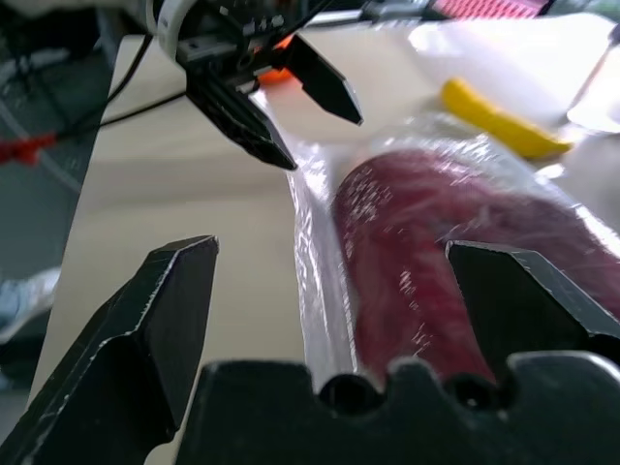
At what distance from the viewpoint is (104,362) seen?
0.057 meters

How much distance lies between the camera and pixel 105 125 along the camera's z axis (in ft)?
1.204

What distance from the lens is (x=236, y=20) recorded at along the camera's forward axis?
0.710ft

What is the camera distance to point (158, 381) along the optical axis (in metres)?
0.062

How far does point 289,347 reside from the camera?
0.217m

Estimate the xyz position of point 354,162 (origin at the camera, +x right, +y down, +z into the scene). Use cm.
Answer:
(4.2, -5.9, 32.0)

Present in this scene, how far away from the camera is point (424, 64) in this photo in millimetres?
457

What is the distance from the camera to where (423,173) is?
0.249 metres

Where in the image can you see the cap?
(436, 232)

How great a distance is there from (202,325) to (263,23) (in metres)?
0.201

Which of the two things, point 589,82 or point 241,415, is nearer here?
point 241,415

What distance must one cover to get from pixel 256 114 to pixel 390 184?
0.096 m

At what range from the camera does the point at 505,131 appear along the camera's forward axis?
0.320 m

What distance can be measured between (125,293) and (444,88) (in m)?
0.385

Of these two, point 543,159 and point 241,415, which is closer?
point 241,415

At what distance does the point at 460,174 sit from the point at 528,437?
228 mm

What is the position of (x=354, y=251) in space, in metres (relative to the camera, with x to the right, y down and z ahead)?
(0.032, 0.011, 0.245)

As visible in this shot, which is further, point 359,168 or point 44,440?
point 359,168
